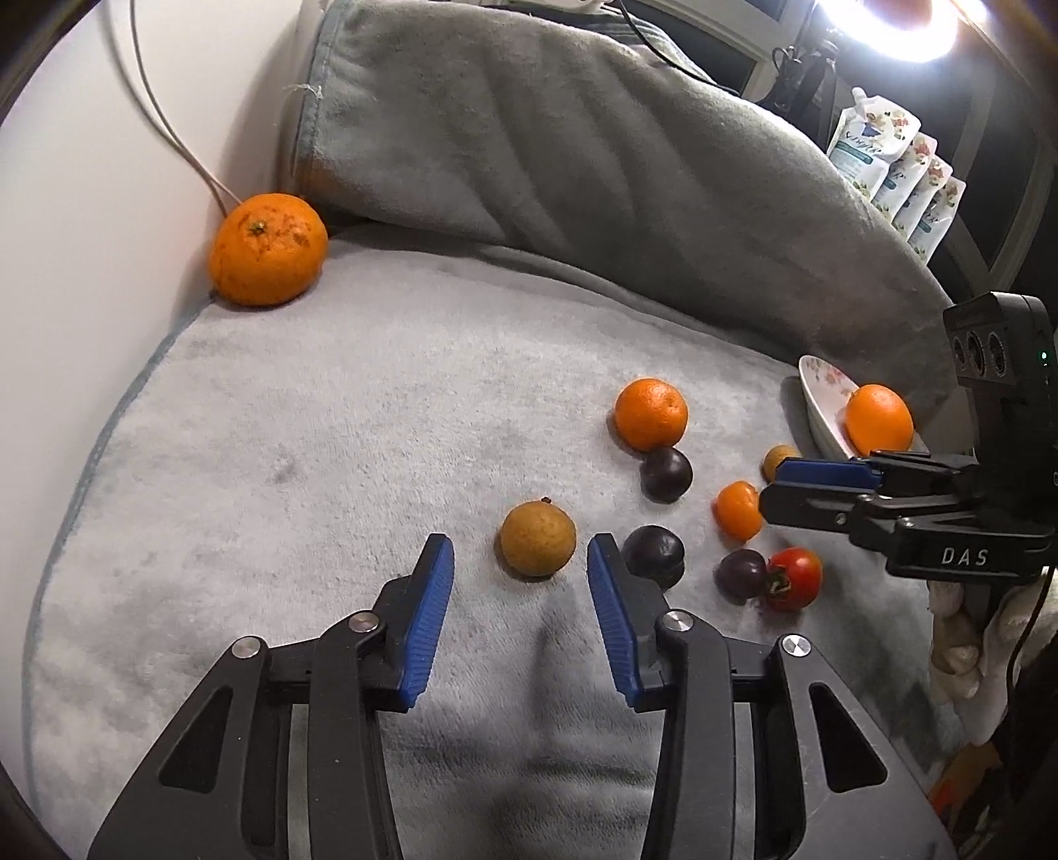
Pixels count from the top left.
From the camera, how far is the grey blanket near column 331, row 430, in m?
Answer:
0.155 meters
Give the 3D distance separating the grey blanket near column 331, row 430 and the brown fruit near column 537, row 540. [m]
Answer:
0.094 meters
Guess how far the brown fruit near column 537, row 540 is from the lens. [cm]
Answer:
13.1 centimeters
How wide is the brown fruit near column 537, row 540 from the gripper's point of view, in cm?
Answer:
2.8 centimeters
